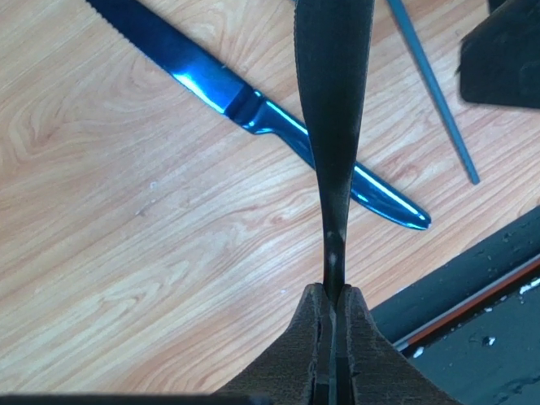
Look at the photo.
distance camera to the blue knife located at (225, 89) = 0.26 m
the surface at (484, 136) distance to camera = 0.27 m
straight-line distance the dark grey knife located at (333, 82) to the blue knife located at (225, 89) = 0.15 m
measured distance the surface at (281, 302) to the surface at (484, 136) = 0.14 m
